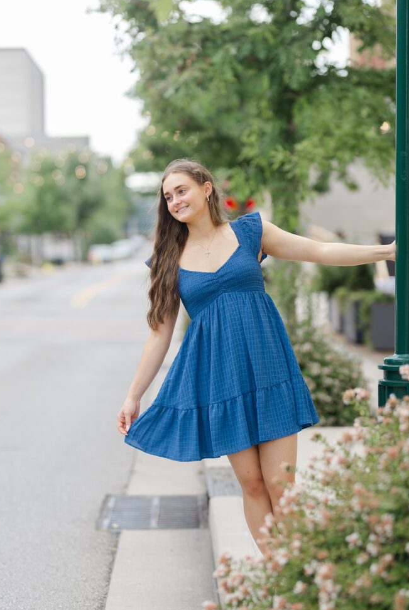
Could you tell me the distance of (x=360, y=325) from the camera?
1339 centimetres

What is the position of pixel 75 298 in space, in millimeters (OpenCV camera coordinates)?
(-4715, -253, 28122)

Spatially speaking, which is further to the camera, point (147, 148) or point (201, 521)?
point (147, 148)

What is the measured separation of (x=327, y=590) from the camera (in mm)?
2049

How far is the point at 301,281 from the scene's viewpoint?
299 inches

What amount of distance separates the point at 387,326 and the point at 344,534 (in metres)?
10.7

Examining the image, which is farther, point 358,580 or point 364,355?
point 364,355

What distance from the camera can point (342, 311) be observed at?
49.6 ft

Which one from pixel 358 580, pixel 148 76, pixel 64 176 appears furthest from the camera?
pixel 64 176

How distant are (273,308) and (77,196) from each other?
65.6 m

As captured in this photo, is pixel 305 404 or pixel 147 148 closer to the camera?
pixel 305 404

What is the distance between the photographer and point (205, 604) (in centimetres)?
222

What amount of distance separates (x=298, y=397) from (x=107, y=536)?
2442mm

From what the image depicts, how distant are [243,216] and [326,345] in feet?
13.9

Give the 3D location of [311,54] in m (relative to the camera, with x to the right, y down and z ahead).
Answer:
(0.86, -2.01, 6.19)

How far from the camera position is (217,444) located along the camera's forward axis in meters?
2.99

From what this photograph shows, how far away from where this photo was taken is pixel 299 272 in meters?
7.79

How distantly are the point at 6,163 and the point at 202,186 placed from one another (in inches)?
1764

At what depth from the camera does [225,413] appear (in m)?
3.02

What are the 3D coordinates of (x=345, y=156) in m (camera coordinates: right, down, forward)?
(1.32, -1.40, 7.21)

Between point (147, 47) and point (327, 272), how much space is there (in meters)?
9.76

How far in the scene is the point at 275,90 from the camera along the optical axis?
7.19m

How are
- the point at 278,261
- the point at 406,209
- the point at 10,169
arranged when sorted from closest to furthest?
the point at 406,209 < the point at 278,261 < the point at 10,169
